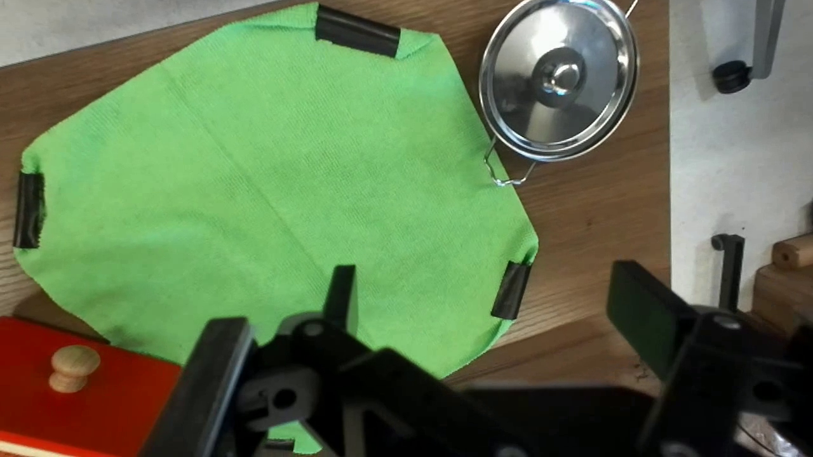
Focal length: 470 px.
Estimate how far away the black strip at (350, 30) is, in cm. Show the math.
Real size ≈ 5.2 cm
Edge pixels: (316, 21), (398, 43)
Apparent size = sqrt((398 - 316)^2 + (43 - 21)^2) = 85 px
Distance from the camera = focal length * real size / apparent size = 470 * 5.2 / 85 = 28.8 cm
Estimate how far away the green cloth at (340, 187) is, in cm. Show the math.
Real size ≈ 31.8 cm
Edge pixels: (23, 171), (517, 197)
Apparent size = sqrt((517 - 23)^2 + (197 - 171)^2) = 495 px
Distance from the camera = focal length * real size / apparent size = 470 * 31.8 / 495 = 30.2 cm
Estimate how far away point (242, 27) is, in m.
0.28
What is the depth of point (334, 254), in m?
0.33
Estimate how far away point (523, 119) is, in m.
0.31
